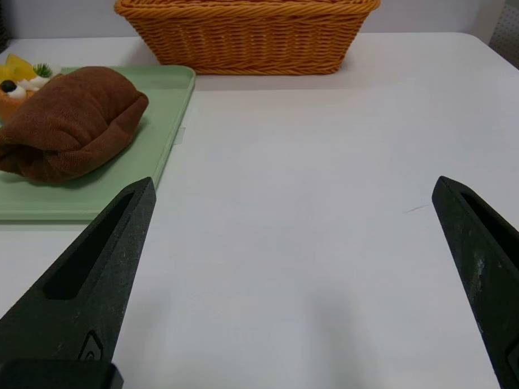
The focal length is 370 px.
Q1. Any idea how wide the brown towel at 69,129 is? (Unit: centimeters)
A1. 7.3 cm

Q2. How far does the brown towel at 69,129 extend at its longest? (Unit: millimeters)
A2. 123 mm

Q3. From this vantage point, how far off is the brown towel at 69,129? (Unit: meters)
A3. 0.260 m

